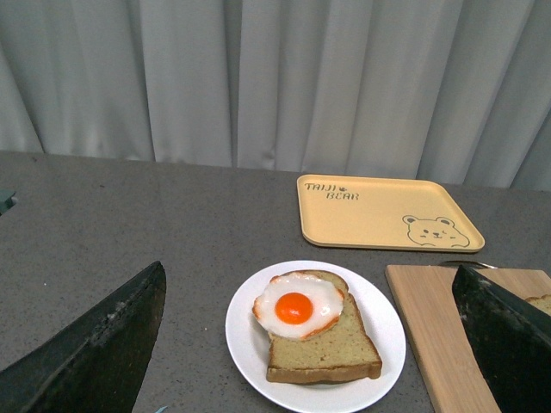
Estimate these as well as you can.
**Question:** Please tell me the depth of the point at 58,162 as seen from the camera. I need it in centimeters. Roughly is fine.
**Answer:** 74cm

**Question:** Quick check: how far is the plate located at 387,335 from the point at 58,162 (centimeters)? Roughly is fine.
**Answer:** 74cm

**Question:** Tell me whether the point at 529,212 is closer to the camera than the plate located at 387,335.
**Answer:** Nope

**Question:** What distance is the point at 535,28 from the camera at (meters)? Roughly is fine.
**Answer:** 0.61m

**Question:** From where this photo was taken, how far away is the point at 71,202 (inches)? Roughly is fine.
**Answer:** 24in

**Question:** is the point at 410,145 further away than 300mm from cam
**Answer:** Yep

